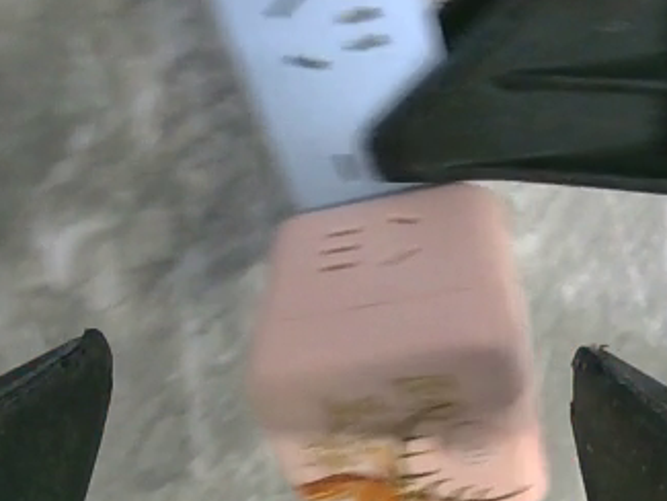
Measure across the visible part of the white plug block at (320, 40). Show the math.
True span ≈ 4.5 cm
Endpoints: (236, 66), (432, 6)
Span in pixels = √((432 - 236)² + (66 - 6)²) = 205 px
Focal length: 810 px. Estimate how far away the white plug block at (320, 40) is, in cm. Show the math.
Distance = focal length · true span / span in pixels = 810 · 4.5 / 205 = 17.8 cm
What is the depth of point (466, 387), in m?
0.153
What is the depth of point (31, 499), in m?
0.117
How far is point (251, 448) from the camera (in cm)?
28.2
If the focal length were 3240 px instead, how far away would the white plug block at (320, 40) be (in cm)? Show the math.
Distance = focal length · true span / span in pixels = 3240 · 4.5 / 205 = 71.1 cm
